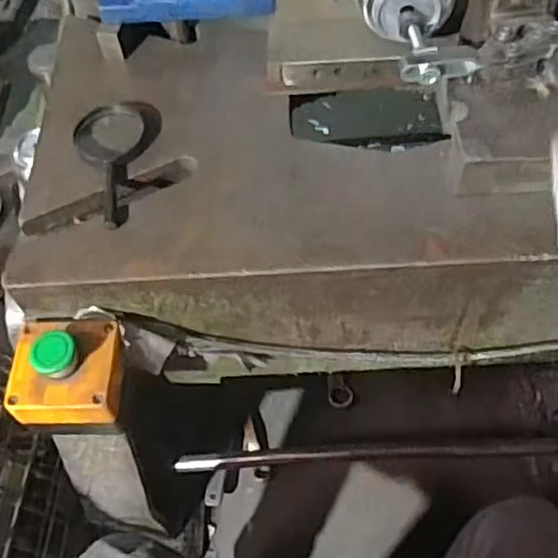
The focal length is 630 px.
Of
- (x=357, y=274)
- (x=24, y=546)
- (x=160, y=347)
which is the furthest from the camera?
(x=24, y=546)

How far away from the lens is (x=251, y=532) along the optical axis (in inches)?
43.28

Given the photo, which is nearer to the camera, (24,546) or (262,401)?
(24,546)

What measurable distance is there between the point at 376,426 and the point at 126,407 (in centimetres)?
46.2

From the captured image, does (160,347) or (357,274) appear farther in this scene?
(160,347)

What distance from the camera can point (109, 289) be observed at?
48.7 cm

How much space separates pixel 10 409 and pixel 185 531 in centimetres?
68.5

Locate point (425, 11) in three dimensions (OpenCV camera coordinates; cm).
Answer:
(10.3, -18.8, 44.2)

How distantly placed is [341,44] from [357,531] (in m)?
0.84

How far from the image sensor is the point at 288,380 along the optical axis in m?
1.20

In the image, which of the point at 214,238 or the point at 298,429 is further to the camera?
the point at 298,429

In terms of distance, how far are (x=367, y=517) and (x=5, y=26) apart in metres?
1.57

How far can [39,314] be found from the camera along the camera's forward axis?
1.661ft

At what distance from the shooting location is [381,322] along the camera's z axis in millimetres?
548

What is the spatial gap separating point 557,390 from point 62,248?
0.71 m

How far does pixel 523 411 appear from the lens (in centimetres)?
107.1

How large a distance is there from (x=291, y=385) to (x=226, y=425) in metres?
0.15

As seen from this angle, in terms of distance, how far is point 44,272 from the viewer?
0.48 m

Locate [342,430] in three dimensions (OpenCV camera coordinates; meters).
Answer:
(0.117, 0.281, 1.186)

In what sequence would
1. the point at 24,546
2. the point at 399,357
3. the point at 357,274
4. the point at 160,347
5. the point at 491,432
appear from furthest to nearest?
the point at 491,432 → the point at 24,546 → the point at 399,357 → the point at 160,347 → the point at 357,274

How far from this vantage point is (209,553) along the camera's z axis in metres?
1.08

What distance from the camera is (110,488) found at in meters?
0.88

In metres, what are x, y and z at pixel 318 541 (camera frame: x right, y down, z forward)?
(0.066, 0.445, 1.090)
